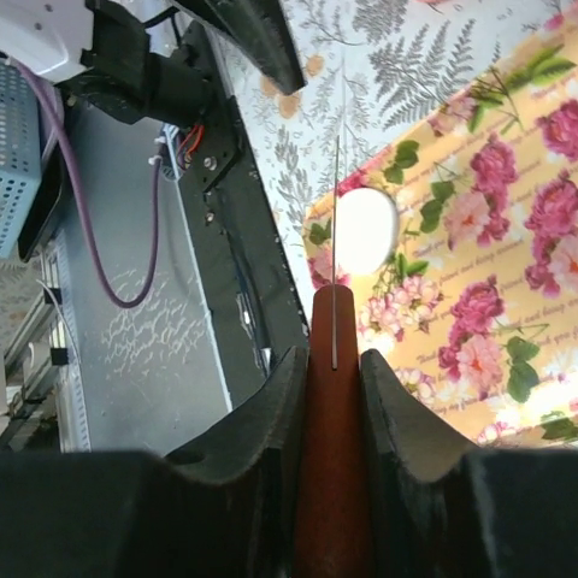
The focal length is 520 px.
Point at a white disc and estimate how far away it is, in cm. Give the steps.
Pixel: (365, 229)
Opposite edges: (366, 188), (366, 273)
Size in the image = 273 - 188 = 85 px
Real size ≈ 6.3 cm
Distance = focal length * real size / size in the image = 520 * 6.3 / 85 = 38.5 cm
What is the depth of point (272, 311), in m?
0.461
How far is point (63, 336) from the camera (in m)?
0.813
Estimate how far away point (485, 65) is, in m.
0.330
